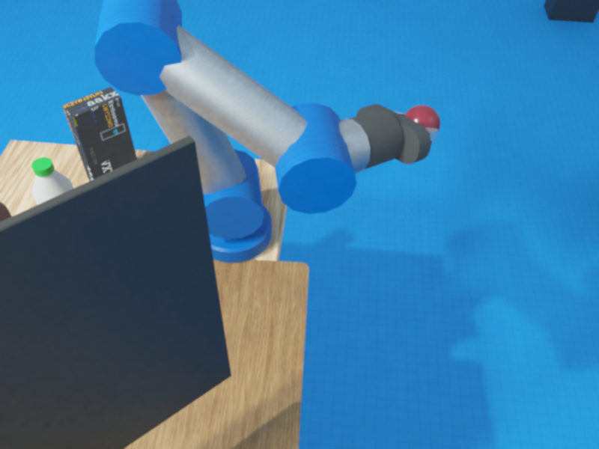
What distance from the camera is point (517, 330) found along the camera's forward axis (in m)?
1.811

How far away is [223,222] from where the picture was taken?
91.3 cm

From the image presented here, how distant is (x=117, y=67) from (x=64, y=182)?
294 millimetres

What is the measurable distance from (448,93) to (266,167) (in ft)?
5.642

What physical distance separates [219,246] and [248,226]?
0.066 metres

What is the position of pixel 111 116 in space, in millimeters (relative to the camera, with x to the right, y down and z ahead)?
(-315, -181, 978)

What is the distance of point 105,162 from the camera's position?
1029mm

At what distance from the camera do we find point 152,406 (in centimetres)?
63.4

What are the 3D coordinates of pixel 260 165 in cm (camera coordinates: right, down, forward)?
(-7.5, -11.4, 113.6)

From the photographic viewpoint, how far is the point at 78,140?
3.213 ft

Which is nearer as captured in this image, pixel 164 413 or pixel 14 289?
pixel 14 289

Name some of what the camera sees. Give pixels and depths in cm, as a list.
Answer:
- box (100, 132): 98.4 cm

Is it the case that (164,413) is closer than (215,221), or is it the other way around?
(164,413)

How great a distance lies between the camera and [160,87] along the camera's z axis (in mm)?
715

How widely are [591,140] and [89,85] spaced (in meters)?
2.170

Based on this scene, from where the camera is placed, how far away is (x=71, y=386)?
0.519 m

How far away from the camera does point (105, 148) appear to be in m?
1.011

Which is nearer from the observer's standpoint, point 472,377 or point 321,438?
point 321,438
